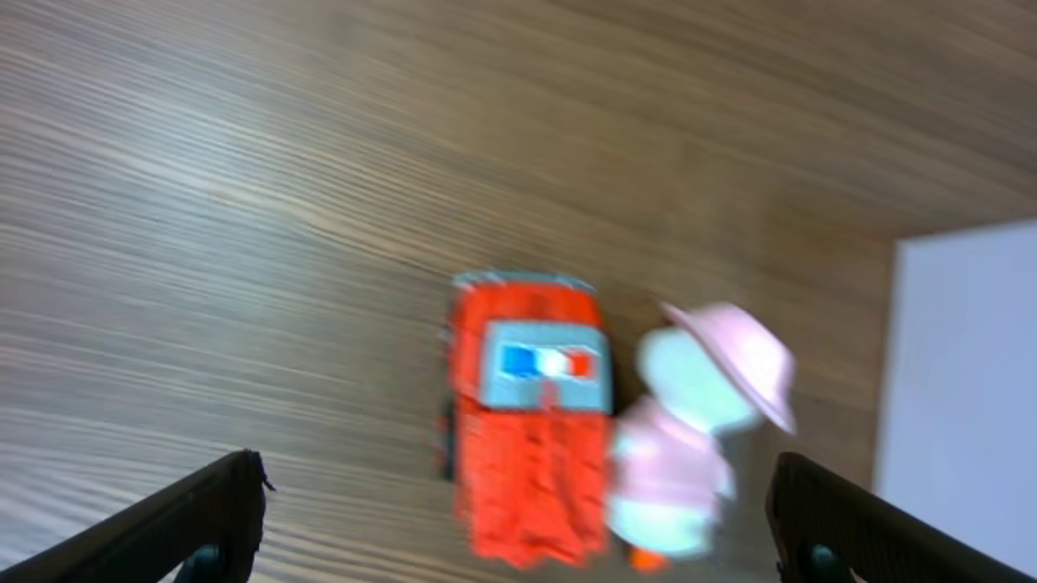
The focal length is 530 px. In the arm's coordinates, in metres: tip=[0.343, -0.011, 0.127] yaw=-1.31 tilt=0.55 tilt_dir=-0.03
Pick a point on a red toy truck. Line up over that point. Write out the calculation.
Red toy truck: at (530, 374)
Spot straight below the gripper: (477, 412)
Gap right in the image ≈ 0.017 m
Gap up in the image ≈ 0.013 m
Image right, in the arm's axes = (cos(yaw), sin(yaw)) = (cos(-1.31), sin(-1.31)) = (0.258, -0.966)
Image up, in the arm's axes = (-sin(yaw), cos(yaw)) = (0.966, 0.258)
Move = gap right × image right + gap up × image up = 0.017 × (0.258, -0.966) + 0.013 × (0.966, 0.258) = (0.017, -0.013) m
New position = tip + move = (0.343, -0.011) + (0.017, -0.013) = (0.360, -0.024) m
Length of the move = √(0.017² + (-0.013)²) = 0.021 m
Lined up before moving (within 0.02 m)? 0.021 ≥ 0.02, so no
